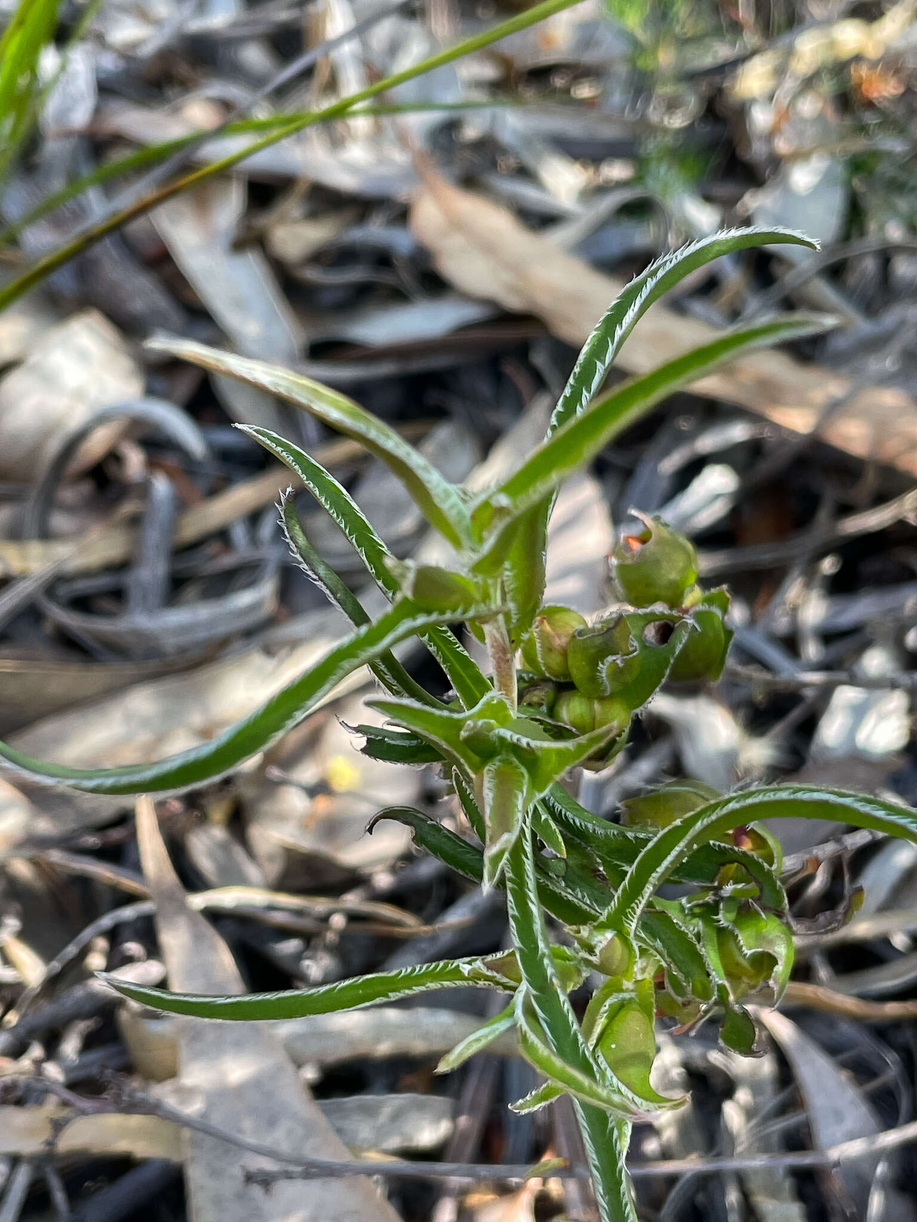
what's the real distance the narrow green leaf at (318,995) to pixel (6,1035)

5.6 cm.

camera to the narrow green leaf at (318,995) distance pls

8.1 cm.

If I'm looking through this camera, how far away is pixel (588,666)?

8.3 cm.

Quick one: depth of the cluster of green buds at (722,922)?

8.4 cm.

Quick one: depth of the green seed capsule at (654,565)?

9.3 cm.

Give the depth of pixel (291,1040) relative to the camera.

12.2 cm.

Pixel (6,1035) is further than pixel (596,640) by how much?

3.8 cm.

